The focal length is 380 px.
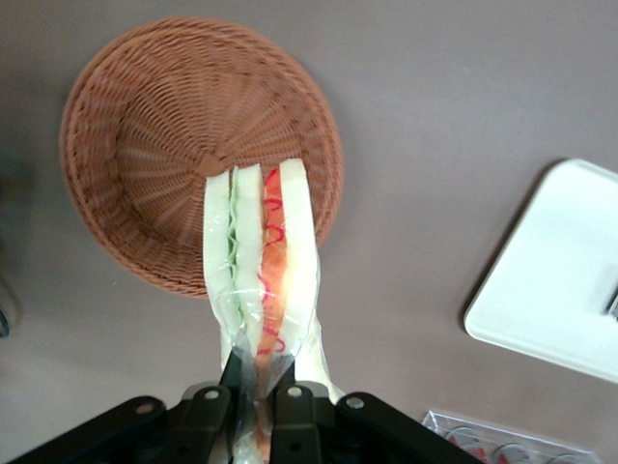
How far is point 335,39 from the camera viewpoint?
39.9 centimetres

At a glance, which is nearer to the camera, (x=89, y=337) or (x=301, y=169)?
(x=301, y=169)

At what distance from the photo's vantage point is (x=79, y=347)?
533mm

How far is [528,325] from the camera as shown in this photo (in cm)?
53.2

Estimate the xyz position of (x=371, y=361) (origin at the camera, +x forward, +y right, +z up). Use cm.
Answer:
(55.1, 8.8, -18.3)

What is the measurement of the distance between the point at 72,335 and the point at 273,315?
52.0 cm

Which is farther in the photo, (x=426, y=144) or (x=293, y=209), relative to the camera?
(x=426, y=144)

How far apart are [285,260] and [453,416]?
0.581m

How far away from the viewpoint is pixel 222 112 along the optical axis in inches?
16.07

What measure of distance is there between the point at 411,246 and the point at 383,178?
9.9 cm

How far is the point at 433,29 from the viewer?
39.8 cm

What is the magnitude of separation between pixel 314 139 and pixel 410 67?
0.442 ft

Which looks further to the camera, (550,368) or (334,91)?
(550,368)

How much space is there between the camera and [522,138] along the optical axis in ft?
1.443

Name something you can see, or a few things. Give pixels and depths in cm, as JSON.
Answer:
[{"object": "empty basket", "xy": [154, 144], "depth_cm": 42.0}, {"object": "sandwich", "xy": [260, 261], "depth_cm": 14.0}]

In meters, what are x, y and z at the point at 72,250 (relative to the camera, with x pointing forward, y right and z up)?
(0.480, -0.308, -0.018)

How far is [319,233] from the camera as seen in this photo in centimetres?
41.6

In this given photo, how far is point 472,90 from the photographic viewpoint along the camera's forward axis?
42.0 cm
